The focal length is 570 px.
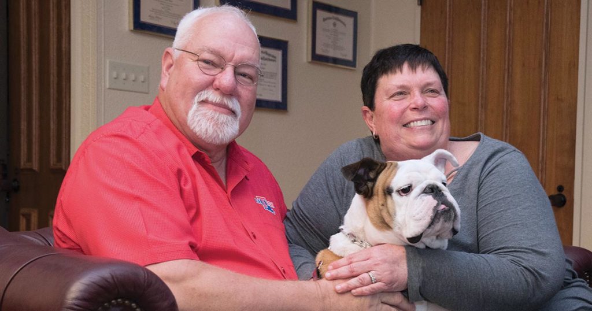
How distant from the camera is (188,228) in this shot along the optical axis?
1.33 metres

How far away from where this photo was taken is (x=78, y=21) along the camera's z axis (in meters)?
2.69

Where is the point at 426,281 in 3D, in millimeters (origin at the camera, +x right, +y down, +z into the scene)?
(318, 305, 1386)

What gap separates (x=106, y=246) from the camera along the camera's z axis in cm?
122

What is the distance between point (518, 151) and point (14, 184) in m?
2.70

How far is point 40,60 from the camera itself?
118 inches

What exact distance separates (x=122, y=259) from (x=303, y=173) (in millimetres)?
2550

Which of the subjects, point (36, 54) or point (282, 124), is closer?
point (36, 54)

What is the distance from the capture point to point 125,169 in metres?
1.31

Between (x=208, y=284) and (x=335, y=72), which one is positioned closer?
(x=208, y=284)

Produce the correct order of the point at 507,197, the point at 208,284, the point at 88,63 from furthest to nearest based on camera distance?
the point at 88,63
the point at 507,197
the point at 208,284

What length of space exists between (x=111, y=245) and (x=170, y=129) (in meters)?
0.47

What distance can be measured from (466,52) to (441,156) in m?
2.23

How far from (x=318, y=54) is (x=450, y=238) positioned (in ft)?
8.05

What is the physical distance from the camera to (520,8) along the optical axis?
3.28 m

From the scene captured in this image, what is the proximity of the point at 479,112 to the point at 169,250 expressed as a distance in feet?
8.79

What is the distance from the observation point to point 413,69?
5.69ft

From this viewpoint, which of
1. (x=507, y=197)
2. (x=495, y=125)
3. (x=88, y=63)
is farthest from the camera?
(x=495, y=125)

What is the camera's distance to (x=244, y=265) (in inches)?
59.1

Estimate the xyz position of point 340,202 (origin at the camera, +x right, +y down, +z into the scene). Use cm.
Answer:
(14, 15, 183)

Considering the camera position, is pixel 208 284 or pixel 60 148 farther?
pixel 60 148

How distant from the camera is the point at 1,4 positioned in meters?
3.28

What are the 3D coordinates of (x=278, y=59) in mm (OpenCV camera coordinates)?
(-105, -593, 3520)
